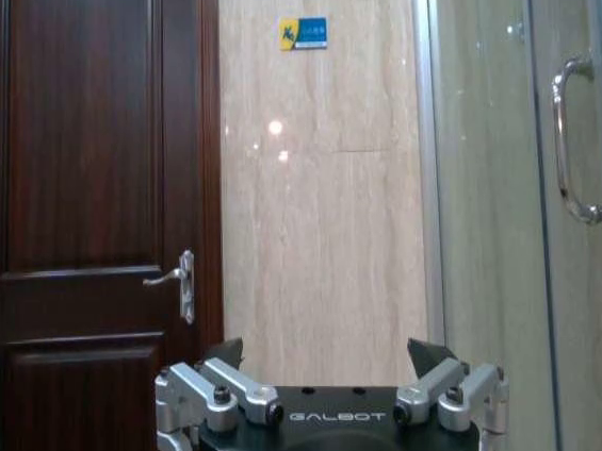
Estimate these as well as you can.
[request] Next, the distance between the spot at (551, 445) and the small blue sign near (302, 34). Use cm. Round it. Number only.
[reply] 82
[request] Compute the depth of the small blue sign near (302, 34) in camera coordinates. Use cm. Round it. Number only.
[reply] 89
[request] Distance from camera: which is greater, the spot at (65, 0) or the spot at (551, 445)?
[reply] spot at (65, 0)
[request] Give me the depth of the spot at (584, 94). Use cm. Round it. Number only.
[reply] 46
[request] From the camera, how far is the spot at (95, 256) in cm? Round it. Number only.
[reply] 92
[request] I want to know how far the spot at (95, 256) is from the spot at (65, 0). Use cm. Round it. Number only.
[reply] 54
